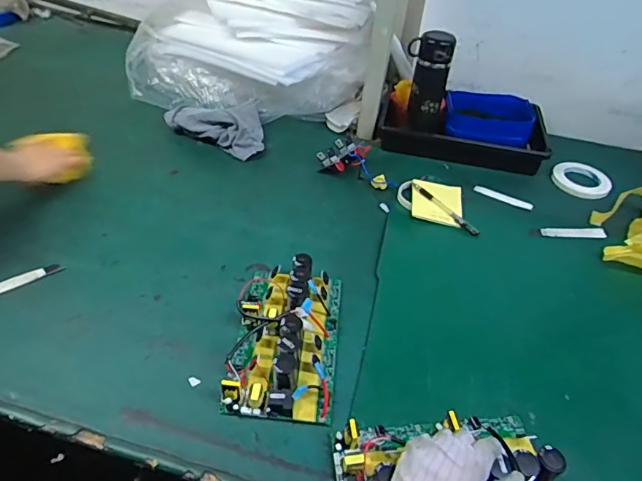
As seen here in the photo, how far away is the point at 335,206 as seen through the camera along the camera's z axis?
0.89 m

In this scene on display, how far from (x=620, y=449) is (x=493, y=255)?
1.133ft

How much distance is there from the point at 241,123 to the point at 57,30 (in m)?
0.88

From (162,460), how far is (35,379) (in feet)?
0.69

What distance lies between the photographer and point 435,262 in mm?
822

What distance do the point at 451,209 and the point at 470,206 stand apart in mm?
48

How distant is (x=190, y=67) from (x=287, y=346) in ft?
2.84

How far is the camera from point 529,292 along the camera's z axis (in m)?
0.78

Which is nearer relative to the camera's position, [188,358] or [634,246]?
[188,358]

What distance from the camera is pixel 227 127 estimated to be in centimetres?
102.0

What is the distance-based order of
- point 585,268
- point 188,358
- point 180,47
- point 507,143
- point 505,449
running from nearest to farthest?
point 505,449, point 188,358, point 585,268, point 507,143, point 180,47

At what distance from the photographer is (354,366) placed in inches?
25.54

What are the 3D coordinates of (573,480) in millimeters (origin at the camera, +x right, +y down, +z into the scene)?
(296, 281, 554)

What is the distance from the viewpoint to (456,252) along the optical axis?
0.84 meters

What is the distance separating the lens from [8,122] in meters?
1.06

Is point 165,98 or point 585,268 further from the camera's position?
point 165,98

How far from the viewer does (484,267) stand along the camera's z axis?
0.81 meters

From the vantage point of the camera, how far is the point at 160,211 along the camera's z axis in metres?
0.87

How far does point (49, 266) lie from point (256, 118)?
1.788ft

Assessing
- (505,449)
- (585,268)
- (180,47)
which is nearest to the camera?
(505,449)

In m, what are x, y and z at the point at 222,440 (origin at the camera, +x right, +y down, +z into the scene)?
(-0.117, 0.238, 0.563)

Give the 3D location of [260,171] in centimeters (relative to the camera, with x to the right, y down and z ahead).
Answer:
(-12.8, -14.5, 99.6)

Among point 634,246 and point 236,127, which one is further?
point 236,127
